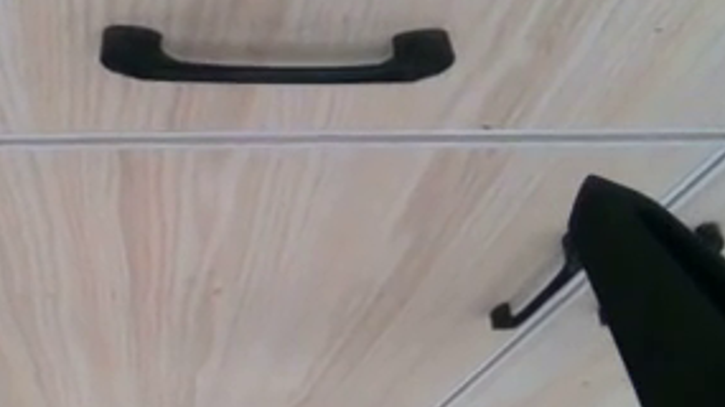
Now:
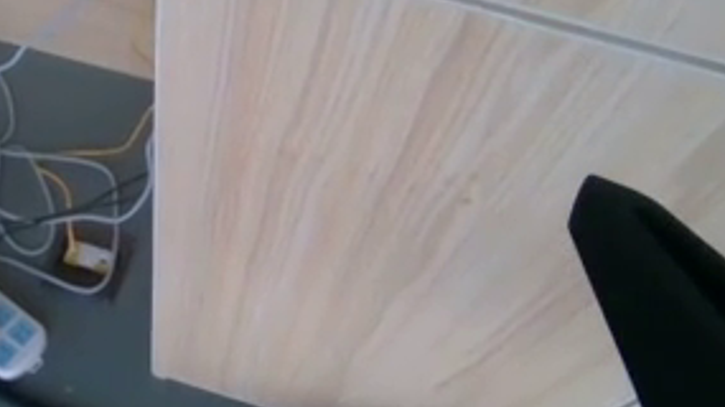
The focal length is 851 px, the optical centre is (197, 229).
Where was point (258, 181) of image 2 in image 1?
[4, 324]
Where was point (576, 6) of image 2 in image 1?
[224, 120]
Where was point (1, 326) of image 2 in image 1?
out of view
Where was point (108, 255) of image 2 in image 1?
out of view
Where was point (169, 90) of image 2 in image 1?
out of view
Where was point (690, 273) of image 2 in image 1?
on the gripper
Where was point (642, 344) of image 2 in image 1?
on the gripper
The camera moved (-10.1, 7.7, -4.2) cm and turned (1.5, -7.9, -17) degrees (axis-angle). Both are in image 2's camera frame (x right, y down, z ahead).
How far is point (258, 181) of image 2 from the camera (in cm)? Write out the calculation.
In image 1: (4, 324)
Lens distortion: small
With the camera's turn undone = (4, 324) rotated by (-1.5, 7.9, 17) degrees = (100, 302)
Parallax in x = 100 − 258 = -158 px
Pixels from centre = 100 − 197 = -97 px
Depth = (focal length × move right − pixels from centre × move ahead) / parallax = (851 × (-10.1) − (-97) × (-4.2)) / (-158) = (-8595.1 − 407.4) / (-158) = -9002.5 / (-158) = 57.0 cm
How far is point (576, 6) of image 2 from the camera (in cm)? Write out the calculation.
In image 1: (224, 120)
Lens distortion: small
With the camera's turn undone = (224, 120) rotated by (-1.5, 7.9, 17) degrees = (369, 171)
Parallax in x = 369 − 576 = -207 px
Pixels from centre = 369 − 197 = 172 px
Depth = (focal length × move right − pixels from centre × move ahead) / parallax = (851 × (-10.1) − 172 × (-4.2)) / (-207) = (-8595.1 − (-722.4)) / (-207) = -7872.7 / (-207) = 38.0 cm
